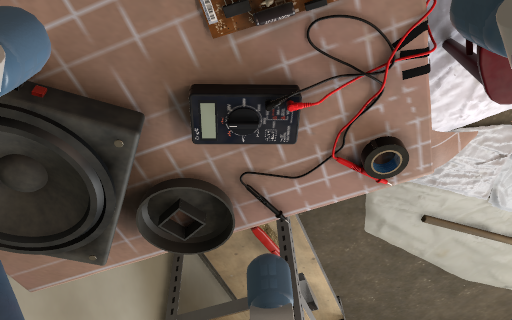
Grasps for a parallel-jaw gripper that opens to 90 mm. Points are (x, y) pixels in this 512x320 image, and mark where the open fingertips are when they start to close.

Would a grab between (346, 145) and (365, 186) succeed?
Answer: No

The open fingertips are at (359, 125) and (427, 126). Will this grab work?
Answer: No

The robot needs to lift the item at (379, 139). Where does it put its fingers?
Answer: [[355, 154], [410, 158]]

